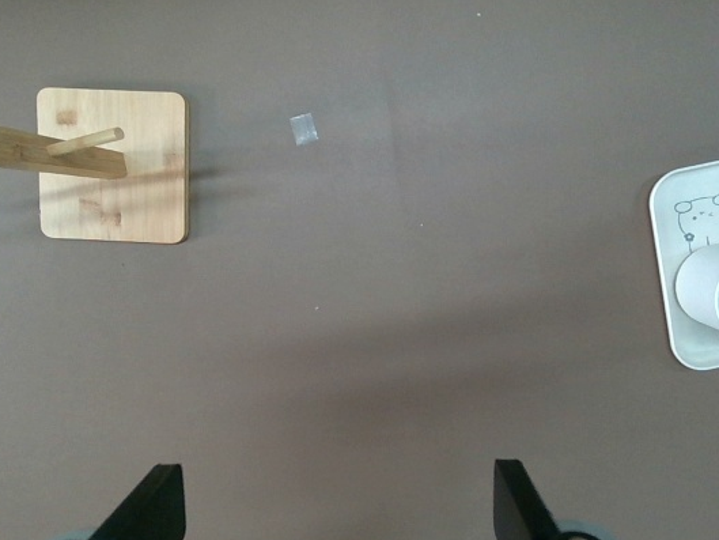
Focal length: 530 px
If I'm looking through this camera, how far away is point (273,490) in cm? No need to be exact.
=> Maybe 60 centimeters.
Quick one: depth of point (556,493) in cm? No need to be exact.
=> I'd say 58 centimeters.
Looking at this photo, what's the depth of the small pale scrap located at (303,131) in cm? No need to be exact.
=> About 56 centimeters.
